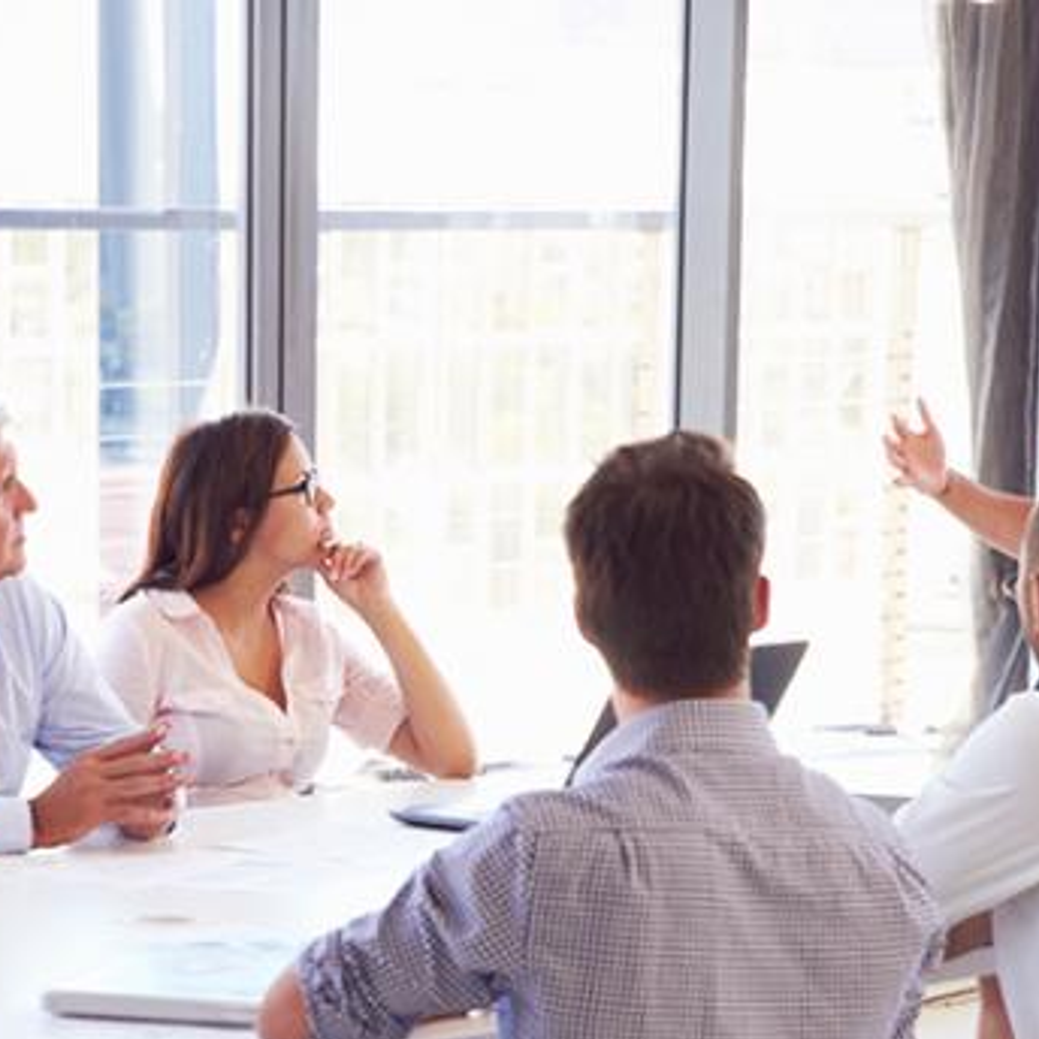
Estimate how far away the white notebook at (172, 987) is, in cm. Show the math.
Endpoints: (41, 1005), (305, 941)
Real size: about 24.7 cm
Size in pixels = sqrt((305 - 41)^2 + (1005 - 941)^2) = 272 px
Focal length: about 3460 px
Depth = focal length * real size / size in pixels = 3460 * 24.7 / 272 = 314.2 cm
